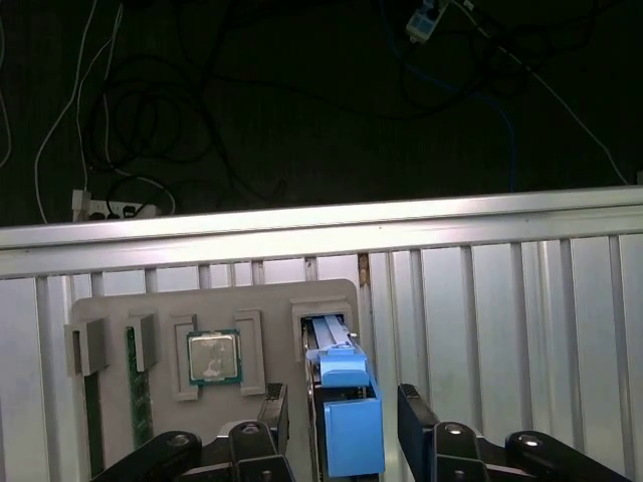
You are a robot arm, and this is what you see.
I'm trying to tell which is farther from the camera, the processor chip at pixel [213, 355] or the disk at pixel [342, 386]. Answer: I think the processor chip.
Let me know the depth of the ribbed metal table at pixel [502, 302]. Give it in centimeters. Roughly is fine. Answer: 31 cm from the camera.
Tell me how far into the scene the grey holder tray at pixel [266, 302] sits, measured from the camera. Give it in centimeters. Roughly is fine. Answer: Depth: 29 cm.
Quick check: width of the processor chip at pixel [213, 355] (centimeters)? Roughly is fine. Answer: Approximately 4 cm.
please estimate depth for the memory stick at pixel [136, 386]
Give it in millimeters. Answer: Estimated at 264 mm.
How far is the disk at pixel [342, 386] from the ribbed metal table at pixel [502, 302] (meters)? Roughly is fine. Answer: About 0.21 m, straight-line.
